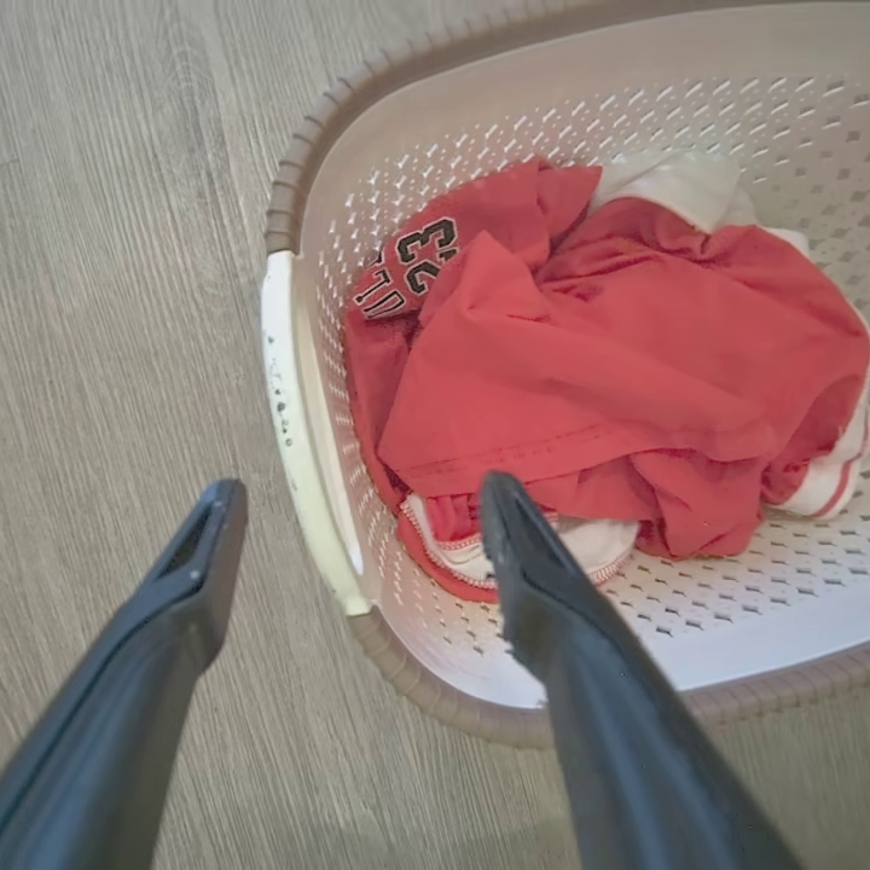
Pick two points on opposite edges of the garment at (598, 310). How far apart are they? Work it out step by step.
Actual span: about 19.0 cm
Edges: (571, 169), (646, 551)
Span in pixels = sqrt((646 - 571)^2 + (551 - 169)^2) = 389 px
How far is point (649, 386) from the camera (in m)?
0.24
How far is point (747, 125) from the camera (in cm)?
26.4
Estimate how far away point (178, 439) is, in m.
0.33
